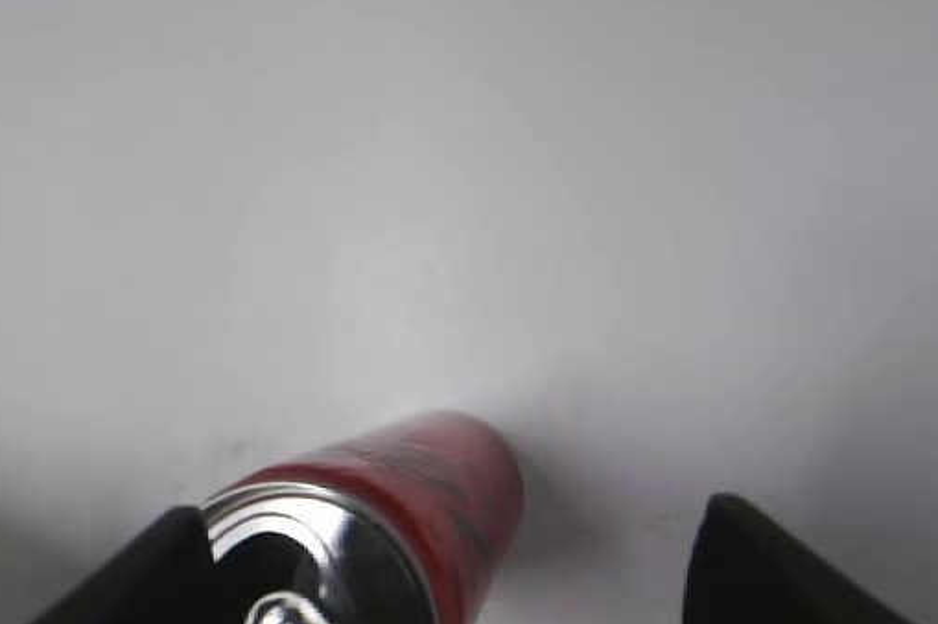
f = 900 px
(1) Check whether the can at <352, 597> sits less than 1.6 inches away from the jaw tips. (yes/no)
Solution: Yes
